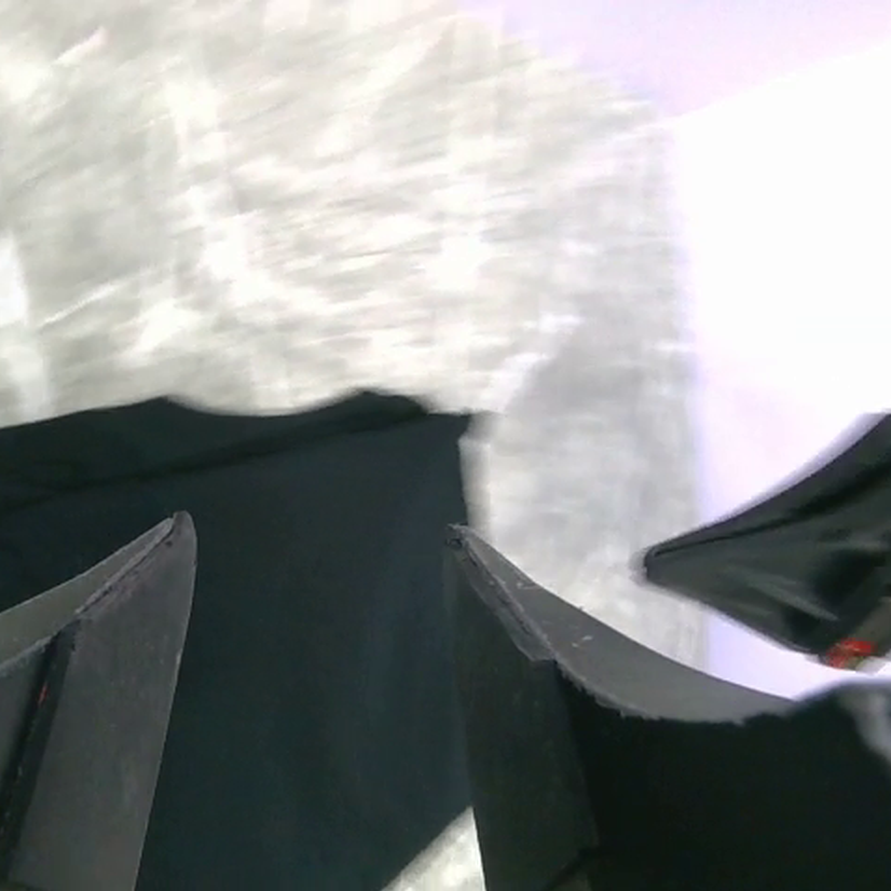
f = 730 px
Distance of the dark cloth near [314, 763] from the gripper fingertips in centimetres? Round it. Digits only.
24

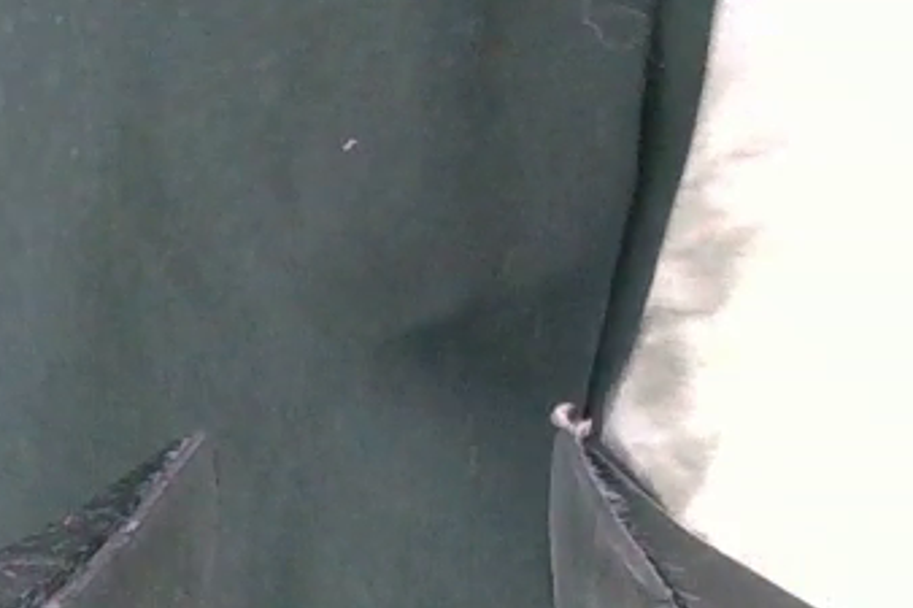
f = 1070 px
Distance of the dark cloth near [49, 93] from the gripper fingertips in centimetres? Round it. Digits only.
12

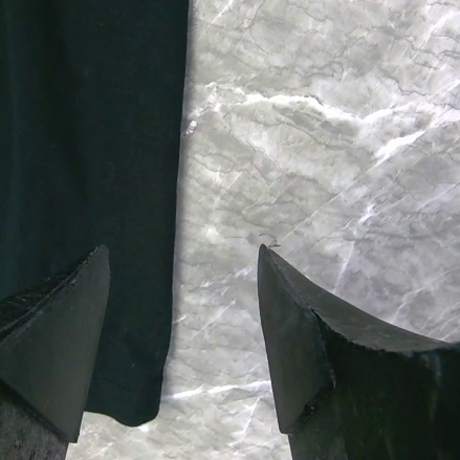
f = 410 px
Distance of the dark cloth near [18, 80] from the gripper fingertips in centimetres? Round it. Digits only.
12

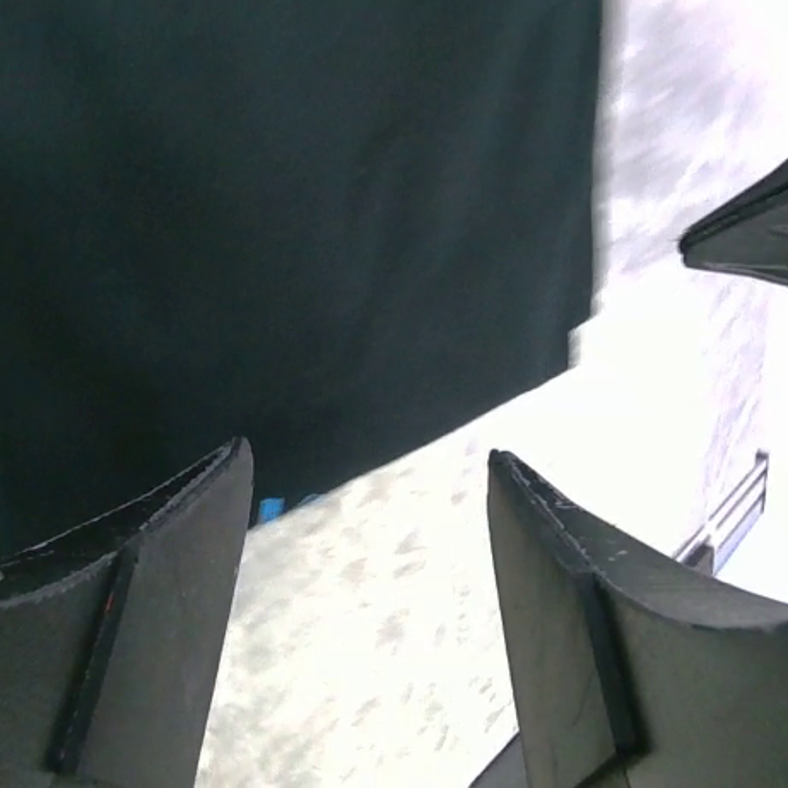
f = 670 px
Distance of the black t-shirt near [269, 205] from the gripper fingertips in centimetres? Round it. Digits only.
10

